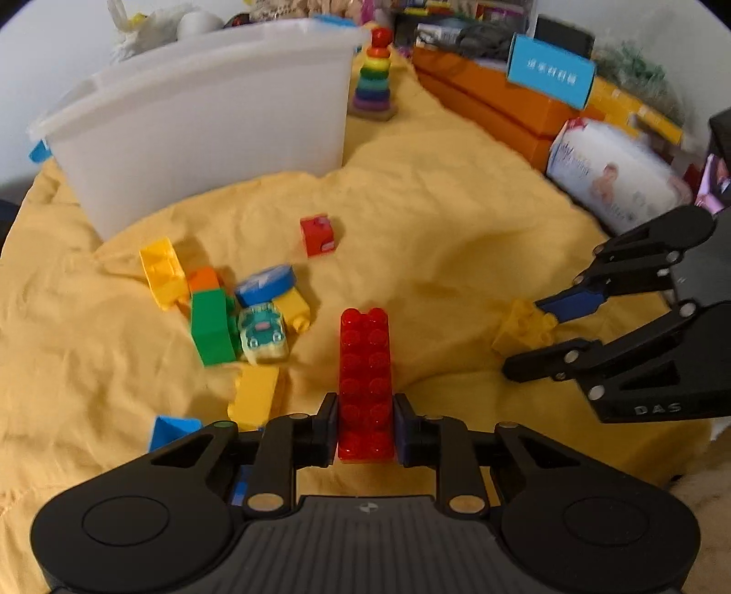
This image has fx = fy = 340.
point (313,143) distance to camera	25.3 cm
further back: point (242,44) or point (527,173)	point (527,173)
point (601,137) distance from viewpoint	25.2 cm
